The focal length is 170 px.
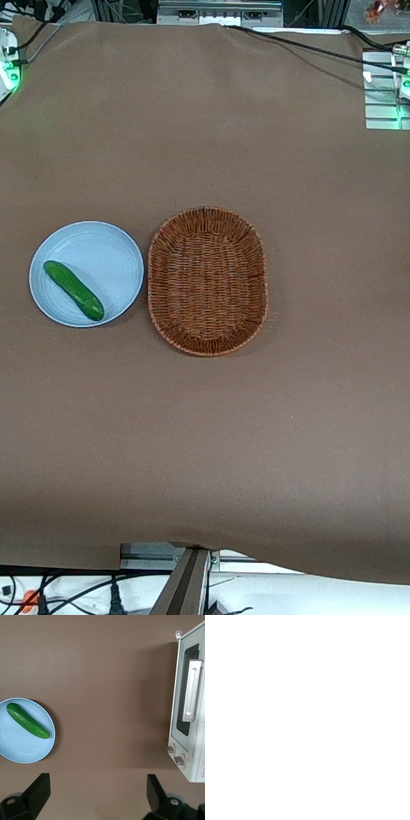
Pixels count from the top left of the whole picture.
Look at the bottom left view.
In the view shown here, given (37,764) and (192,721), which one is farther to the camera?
(37,764)

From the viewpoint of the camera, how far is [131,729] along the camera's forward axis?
56.6 centimetres

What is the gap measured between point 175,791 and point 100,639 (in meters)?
0.607

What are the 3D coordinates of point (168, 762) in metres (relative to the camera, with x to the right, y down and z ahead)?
(0.240, 0.164, 0.583)

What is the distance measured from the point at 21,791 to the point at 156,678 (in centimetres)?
64.3

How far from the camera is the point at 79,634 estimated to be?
1.683 ft

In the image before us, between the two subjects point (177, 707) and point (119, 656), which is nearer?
point (177, 707)

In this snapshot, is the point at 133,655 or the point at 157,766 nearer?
the point at 133,655

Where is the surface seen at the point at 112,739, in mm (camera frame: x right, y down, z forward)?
(37, 76, 577)

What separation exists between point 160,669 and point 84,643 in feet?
0.839

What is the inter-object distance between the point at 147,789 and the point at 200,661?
312 millimetres

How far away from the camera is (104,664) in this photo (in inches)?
20.73

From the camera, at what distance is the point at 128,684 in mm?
535

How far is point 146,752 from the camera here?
580 millimetres

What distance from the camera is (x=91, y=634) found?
0.511m

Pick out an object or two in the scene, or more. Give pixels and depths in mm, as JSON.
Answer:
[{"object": "silver bar handle", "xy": [192, 690], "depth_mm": 343}]

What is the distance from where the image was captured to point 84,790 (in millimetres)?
626

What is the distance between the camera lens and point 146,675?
0.526m
